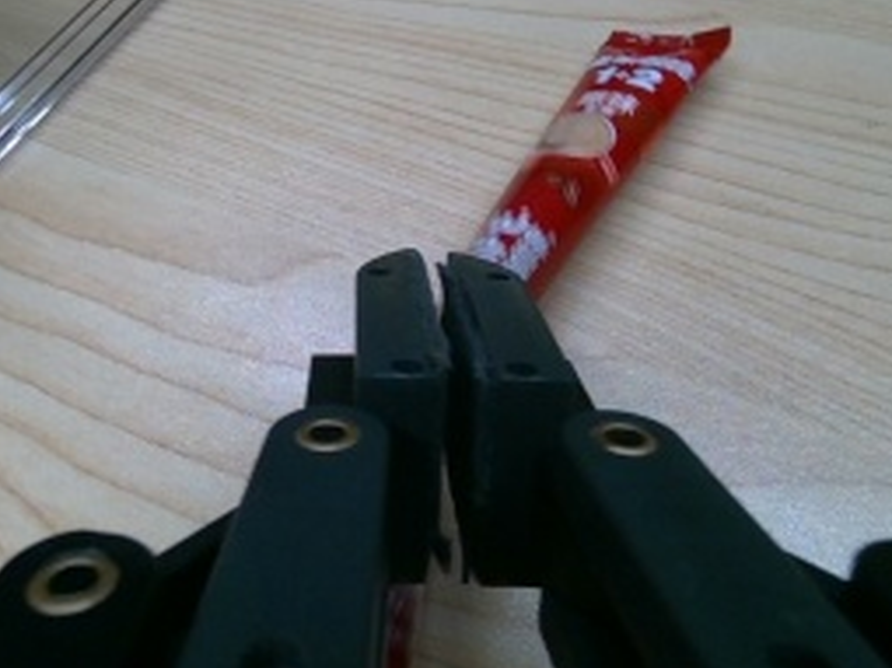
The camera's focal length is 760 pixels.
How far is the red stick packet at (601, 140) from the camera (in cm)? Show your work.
True span ≈ 1.8 cm
Edge pixels: (562, 112), (635, 166)
Apparent span = √((635 - 562)² + (166 - 112)²) = 91 px
Distance from the camera = focal length · true span / apparent span = 760 · 1.8 / 91 = 15.0 cm
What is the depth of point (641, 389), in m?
0.124
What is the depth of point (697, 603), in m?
0.052
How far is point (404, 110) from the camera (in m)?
0.167
